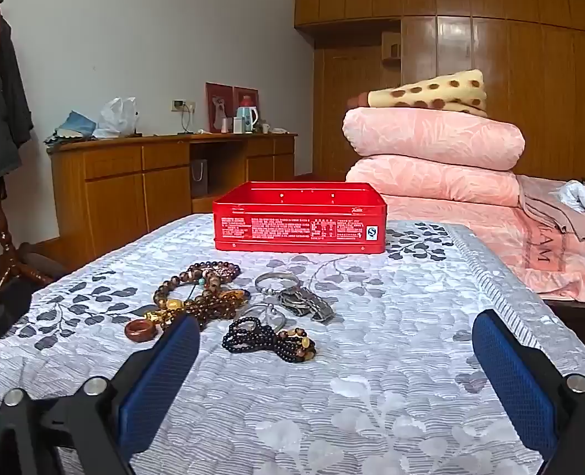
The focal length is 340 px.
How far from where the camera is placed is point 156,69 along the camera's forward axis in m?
2.130

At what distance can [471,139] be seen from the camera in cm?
95.2

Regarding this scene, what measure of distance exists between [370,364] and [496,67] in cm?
360.3

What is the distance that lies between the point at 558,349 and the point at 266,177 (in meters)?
2.745

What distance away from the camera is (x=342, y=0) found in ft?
10.587

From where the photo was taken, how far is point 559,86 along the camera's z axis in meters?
2.361

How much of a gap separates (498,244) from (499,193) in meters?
0.260

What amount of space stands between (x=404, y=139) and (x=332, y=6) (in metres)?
3.268

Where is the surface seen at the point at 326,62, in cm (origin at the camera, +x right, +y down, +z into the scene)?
(40.2, -231.6, 407.2)

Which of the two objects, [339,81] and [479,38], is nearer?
[479,38]

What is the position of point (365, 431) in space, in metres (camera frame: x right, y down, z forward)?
(0.037, 0.109, 0.165)

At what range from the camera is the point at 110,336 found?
25.6 cm

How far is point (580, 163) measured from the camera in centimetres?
243.9

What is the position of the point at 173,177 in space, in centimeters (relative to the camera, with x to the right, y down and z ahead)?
(-72.3, -35.0, 194.0)

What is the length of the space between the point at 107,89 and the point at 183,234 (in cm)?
189.8

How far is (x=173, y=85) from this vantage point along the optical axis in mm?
2316

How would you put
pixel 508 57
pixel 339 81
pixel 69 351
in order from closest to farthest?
pixel 69 351 < pixel 508 57 < pixel 339 81

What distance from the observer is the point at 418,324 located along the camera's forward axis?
0.913 feet

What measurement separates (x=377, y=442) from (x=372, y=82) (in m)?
4.290

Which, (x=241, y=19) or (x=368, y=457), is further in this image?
(x=241, y=19)

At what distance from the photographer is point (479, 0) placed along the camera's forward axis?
2494mm

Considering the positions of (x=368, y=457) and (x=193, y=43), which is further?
(x=193, y=43)

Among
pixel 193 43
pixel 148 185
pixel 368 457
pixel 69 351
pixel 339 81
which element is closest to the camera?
pixel 368 457
